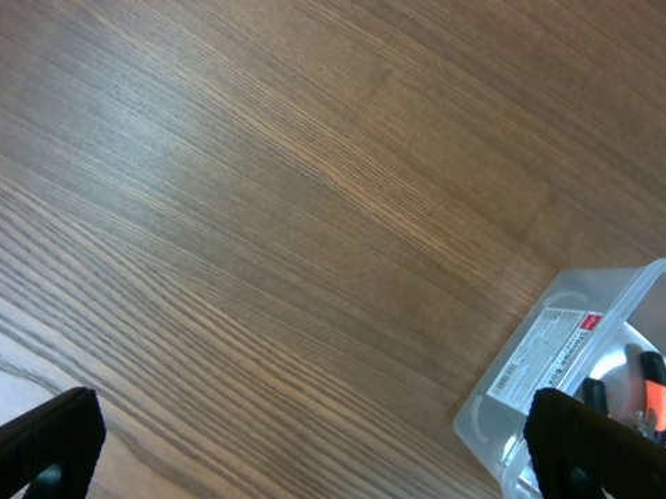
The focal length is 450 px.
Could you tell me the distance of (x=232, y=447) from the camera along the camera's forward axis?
32.3 cm

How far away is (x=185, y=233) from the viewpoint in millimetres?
318

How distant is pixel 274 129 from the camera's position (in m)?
0.330

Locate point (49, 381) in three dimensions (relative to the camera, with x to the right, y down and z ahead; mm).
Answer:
(-195, 91, 301)

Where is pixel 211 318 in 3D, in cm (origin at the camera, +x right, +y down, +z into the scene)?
(-8.7, 4.9, 32.1)

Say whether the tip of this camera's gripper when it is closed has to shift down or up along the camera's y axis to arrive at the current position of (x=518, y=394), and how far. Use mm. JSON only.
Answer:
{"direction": "down", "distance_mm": 61}

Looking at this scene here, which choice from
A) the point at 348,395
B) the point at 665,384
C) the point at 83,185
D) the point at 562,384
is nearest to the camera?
the point at 562,384

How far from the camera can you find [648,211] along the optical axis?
387 millimetres

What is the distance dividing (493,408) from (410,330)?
7.8cm

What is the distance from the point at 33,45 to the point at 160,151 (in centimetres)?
11.0

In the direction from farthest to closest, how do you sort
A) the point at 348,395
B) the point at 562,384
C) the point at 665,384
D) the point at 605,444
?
the point at 665,384 > the point at 348,395 > the point at 562,384 > the point at 605,444

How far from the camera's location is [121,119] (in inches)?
12.22

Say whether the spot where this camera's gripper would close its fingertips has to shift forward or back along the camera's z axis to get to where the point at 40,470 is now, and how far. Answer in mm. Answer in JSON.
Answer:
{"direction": "back", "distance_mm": 21}

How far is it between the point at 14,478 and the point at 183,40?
1.042ft

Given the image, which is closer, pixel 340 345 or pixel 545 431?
pixel 545 431

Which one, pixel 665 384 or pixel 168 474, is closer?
pixel 168 474

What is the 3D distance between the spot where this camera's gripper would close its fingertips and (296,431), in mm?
259

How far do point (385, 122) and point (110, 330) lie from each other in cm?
25.1

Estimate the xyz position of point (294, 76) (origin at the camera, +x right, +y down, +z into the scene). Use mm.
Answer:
(-29, -128, 333)

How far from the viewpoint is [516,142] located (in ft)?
1.199

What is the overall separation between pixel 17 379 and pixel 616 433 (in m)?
0.349

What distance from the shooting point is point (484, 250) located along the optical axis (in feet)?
1.180

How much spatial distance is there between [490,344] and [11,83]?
0.397 metres

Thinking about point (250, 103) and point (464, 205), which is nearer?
point (250, 103)

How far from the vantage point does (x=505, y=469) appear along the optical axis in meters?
0.260

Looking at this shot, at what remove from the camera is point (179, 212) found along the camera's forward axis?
31.7 centimetres

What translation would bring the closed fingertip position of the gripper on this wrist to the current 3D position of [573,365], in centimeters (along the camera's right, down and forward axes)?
(14.3, 3.3, 16.9)
